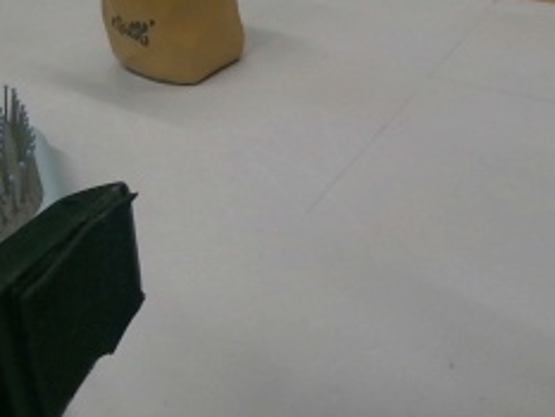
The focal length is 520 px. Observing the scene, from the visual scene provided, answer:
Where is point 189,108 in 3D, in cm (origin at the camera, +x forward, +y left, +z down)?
(29.4, 4.9, -5.6)

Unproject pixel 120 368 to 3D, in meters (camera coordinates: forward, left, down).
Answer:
(0.170, 0.049, 0.050)

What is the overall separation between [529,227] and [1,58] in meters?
0.350

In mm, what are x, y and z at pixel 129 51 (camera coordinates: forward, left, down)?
(316, 88, -94)

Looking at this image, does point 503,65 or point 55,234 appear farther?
point 503,65

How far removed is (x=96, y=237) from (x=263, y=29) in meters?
0.321

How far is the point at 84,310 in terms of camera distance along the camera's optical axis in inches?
3.07

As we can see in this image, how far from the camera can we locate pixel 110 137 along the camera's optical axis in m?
0.277

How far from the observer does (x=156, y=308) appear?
187 mm

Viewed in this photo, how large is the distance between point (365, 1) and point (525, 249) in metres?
0.281

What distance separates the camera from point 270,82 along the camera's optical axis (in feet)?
1.018

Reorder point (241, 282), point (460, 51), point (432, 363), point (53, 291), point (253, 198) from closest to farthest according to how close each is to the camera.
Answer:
point (53, 291)
point (432, 363)
point (241, 282)
point (253, 198)
point (460, 51)

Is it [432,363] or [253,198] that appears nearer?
[432,363]

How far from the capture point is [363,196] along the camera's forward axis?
0.223 m

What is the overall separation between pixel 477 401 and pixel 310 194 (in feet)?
0.360

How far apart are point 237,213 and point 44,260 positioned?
0.153m

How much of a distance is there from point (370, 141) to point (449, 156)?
3.9cm

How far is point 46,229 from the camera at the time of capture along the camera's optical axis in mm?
78

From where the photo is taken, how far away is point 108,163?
0.848 ft

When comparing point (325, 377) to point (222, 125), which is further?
point (222, 125)

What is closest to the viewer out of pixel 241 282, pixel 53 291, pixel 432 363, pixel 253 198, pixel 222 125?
pixel 53 291

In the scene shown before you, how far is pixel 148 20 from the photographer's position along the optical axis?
293mm

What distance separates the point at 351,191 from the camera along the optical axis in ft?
0.744
